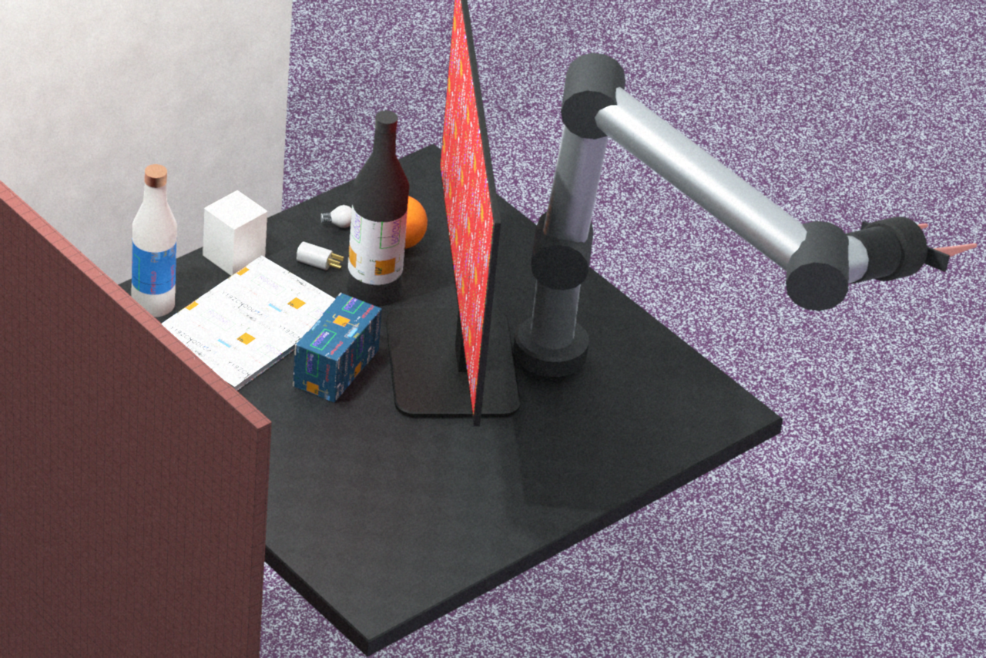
Please determine whether the spot at pixel (878, 179) is closer to the camera than the box at pixel (337, 347).
no
Please determine whether the bulb at pixel (338, 216) is closer to the camera than the spot at pixel (87, 400).
no
More than 2.8 m between the camera and the bottle at pixel (154, 246)?
yes
Depth estimate for the monitor at pixel (459, 336), please. Roughly is fine. Reply in plain English.
From where the picture was taken, the monitor at pixel (459, 336) is about 4.7 m away.
As seen in the photo, which lies farther from the camera: the spot at pixel (373, 320) or the spot at pixel (369, 5)? Reply in plain English.
Of the spot at pixel (373, 320) and the spot at pixel (369, 5), the more remote from the camera is the spot at pixel (369, 5).
